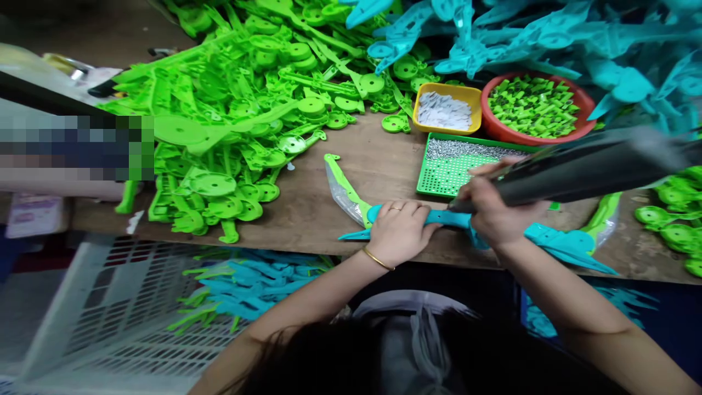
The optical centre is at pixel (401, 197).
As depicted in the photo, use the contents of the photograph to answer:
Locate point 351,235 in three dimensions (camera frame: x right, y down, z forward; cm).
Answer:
(-7.9, 7.9, 27.8)

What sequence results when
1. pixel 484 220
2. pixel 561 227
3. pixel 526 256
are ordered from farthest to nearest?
1. pixel 561 227
2. pixel 526 256
3. pixel 484 220

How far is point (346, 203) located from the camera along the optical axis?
0.293 m

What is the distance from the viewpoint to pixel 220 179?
10.17 inches

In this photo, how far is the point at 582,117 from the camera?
30.5 centimetres

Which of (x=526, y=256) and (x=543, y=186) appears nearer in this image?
(x=543, y=186)

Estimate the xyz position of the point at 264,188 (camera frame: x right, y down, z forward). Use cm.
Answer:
(-23.8, -2.1, 30.7)

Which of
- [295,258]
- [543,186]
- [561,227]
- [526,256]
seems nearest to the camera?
[543,186]

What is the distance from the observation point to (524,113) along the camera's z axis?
322mm

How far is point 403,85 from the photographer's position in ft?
1.142

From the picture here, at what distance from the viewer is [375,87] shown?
0.319m

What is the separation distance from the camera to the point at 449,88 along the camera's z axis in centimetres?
32.4

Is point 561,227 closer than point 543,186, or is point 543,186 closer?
point 543,186

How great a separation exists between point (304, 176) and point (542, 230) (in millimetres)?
438

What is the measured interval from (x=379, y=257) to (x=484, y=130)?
33.9 cm

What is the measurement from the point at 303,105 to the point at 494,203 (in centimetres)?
36.3

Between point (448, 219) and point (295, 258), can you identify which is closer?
point (448, 219)

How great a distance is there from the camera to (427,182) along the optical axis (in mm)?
321

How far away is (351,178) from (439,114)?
22.3cm

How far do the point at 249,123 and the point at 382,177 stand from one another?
0.216 m

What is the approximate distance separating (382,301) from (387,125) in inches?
17.90

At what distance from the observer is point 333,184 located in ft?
1.002

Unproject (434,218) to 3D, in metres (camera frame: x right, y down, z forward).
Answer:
(0.054, 0.045, 0.292)
